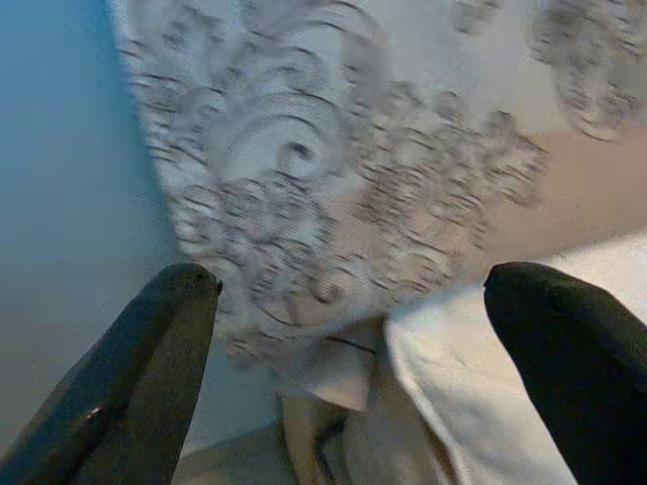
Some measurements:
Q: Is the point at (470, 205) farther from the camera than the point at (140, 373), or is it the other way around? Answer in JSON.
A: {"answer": "point at (470, 205)"}
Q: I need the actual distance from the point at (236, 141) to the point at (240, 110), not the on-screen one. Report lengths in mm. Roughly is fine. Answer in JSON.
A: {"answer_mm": 16}
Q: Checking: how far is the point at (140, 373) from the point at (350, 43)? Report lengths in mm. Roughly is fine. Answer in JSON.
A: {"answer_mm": 190}
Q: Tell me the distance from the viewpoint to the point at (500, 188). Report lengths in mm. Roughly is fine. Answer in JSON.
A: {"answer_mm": 254}
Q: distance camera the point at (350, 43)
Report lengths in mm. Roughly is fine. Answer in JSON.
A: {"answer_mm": 205}
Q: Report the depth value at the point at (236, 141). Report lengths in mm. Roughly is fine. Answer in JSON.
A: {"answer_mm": 208}
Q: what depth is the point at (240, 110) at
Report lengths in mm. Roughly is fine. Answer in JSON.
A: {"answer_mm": 205}
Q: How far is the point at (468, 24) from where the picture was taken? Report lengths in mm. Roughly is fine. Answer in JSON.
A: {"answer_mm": 219}
